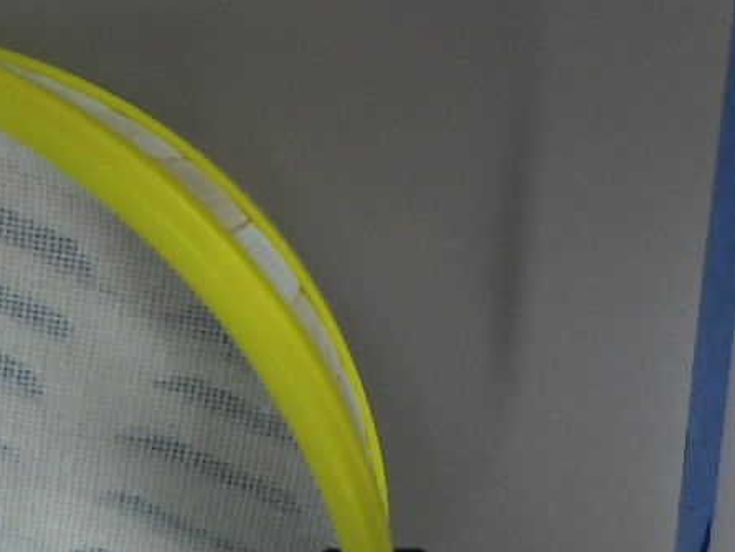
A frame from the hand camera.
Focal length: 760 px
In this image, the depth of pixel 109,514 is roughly 6 inches.
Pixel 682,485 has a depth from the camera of 8 inches.
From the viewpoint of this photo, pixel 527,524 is 8 inches away.
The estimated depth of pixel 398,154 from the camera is 8 inches.
